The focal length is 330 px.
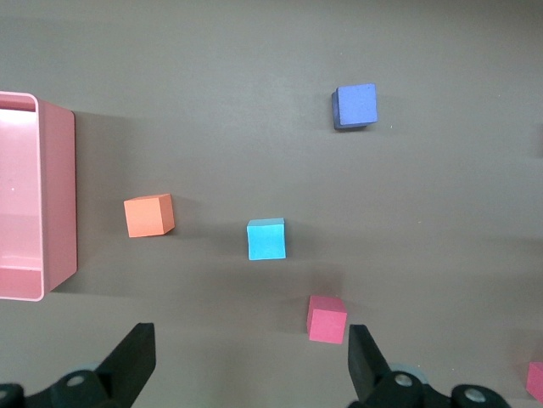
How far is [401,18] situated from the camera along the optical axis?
1.790 ft

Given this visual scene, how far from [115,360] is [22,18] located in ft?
2.262

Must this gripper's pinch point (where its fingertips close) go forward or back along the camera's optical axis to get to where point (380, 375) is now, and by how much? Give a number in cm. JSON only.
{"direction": "back", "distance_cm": 5.1}

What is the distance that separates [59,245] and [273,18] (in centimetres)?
52.9

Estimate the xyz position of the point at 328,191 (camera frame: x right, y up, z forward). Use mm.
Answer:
(98, 29, 592)

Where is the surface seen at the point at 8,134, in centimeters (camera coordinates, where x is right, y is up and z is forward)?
(-47.6, 13.1, 58.6)

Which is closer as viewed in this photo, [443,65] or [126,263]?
[443,65]

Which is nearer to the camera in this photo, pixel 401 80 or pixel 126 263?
pixel 401 80

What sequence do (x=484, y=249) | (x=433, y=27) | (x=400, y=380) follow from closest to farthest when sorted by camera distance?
(x=400, y=380), (x=433, y=27), (x=484, y=249)

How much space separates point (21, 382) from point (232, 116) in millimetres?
682

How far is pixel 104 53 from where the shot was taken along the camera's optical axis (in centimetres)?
56.4

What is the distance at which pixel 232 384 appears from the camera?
65.5 centimetres

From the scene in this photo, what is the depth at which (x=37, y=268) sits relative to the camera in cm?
62.3

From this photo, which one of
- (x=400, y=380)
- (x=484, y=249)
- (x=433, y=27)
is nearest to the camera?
(x=400, y=380)

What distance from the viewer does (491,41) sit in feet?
1.798

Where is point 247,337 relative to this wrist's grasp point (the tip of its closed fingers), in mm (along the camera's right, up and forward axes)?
(-42, -189, 475)

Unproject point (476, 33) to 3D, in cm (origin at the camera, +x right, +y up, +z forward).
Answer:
(33.9, 29.2, 54.7)

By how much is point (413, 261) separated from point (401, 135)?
231mm

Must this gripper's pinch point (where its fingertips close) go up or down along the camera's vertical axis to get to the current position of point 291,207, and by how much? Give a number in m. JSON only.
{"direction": "up", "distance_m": 0.062}

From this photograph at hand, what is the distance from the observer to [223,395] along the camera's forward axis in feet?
2.163

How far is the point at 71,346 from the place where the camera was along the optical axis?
2.129 ft

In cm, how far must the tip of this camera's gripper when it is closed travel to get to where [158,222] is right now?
42.6

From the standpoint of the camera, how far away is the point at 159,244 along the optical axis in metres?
0.614

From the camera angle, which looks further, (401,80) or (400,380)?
(401,80)

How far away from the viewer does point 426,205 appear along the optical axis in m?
0.593

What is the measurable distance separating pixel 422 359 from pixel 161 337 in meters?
0.513

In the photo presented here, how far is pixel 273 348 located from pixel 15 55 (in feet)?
2.313
